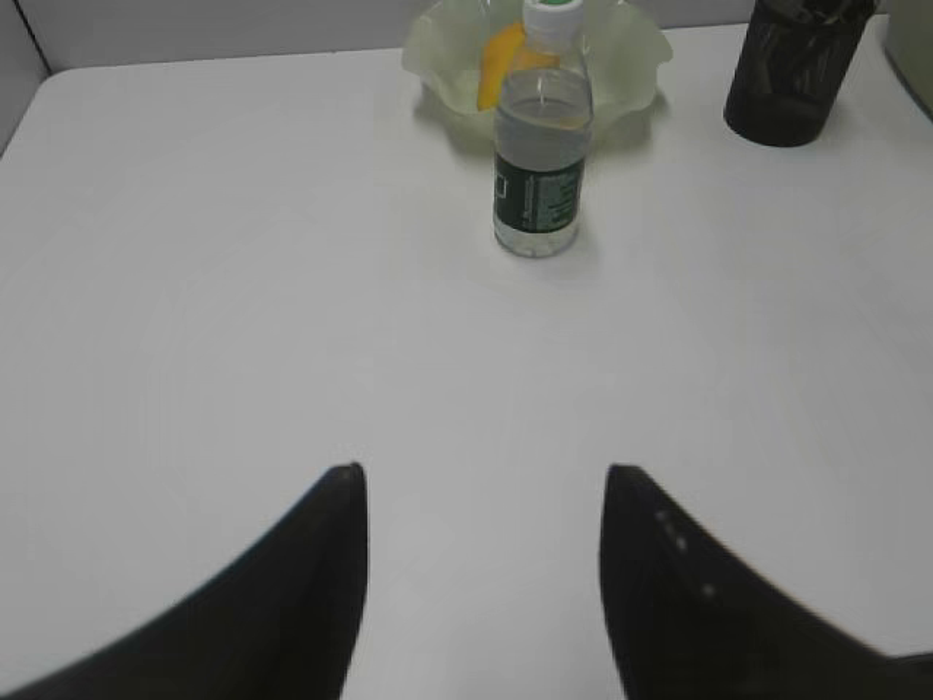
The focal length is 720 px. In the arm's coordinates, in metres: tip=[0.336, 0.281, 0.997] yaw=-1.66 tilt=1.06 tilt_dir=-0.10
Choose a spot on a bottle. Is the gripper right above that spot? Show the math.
Bottle: at (543, 146)
Going straight down, the gripper lands: below the picture
Offset right in the picture ~ 0.042 m
Offset up in the picture ~ 0.300 m
Picture right, in the arm's axes = (cos(yaw), sin(yaw)) = (cos(-1.66), sin(-1.66)) = (-0.089, -0.996)
Picture up, in the arm's axes = (-sin(yaw), cos(yaw)) = (0.996, -0.089)
Move = offset right * picture right + offset up * picture up = 0.042 * (-0.089, -0.996) + 0.300 * (0.996, -0.089) = (0.295, -0.069) m
New position = tip + move = (0.336, 0.281) + (0.295, -0.069) = (0.631, 0.212) m
Length of the move = sqrt(0.295**2 + (-0.069)**2) = 0.303 m
Lined up (within 0.02 m)? 0.303 >= 0.02, so no
